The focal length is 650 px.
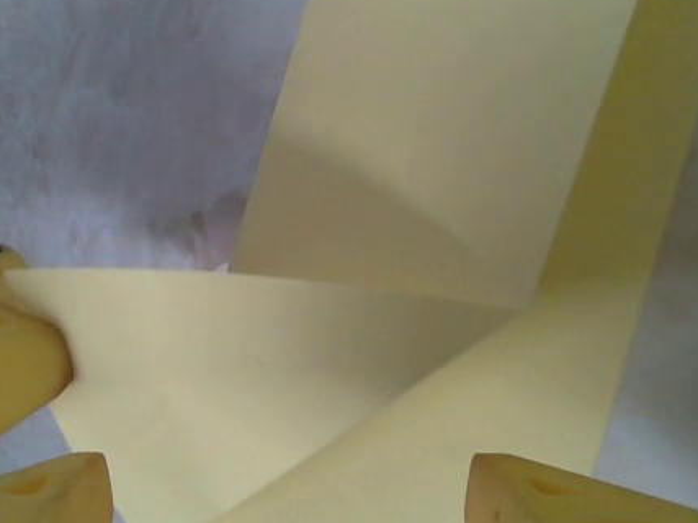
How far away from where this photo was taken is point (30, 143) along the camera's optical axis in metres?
0.390

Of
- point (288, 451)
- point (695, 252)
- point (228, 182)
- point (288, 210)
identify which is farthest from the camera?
point (228, 182)

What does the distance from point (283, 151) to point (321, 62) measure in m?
0.027

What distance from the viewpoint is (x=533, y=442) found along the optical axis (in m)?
0.126

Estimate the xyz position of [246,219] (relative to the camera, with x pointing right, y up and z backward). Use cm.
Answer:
(-3.2, 1.3, -19.9)

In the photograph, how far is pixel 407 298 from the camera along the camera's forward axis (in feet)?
0.334

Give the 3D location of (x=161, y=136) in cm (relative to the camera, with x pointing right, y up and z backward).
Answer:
(-7.5, 5.0, -24.8)

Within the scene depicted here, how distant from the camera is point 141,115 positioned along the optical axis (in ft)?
0.857

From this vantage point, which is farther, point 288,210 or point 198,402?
point 288,210

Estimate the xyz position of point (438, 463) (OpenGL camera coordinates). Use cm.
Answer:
(1.9, -4.3, -14.2)

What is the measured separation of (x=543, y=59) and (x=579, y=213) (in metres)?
0.031

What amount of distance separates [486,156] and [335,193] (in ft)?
0.153

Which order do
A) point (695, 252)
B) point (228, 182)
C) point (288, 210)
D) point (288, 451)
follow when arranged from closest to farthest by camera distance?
point (695, 252) → point (288, 451) → point (288, 210) → point (228, 182)

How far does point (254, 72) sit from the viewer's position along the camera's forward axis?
0.651ft

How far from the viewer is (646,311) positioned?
11.1cm

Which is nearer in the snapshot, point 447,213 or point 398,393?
point 398,393

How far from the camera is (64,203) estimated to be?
334mm

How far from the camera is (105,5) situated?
297 mm

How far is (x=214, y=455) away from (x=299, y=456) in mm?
22

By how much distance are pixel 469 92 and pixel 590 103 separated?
27mm

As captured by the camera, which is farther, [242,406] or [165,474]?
[165,474]

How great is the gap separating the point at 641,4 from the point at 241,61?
127 millimetres

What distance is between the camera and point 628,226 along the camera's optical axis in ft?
0.371
